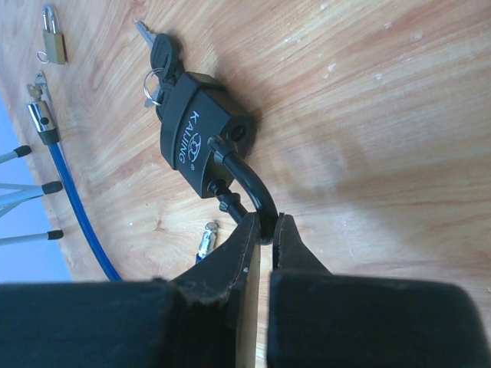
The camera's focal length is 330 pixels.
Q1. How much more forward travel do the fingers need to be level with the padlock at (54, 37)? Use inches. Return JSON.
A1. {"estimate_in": 10.1}

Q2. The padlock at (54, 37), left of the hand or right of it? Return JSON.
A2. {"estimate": "left"}

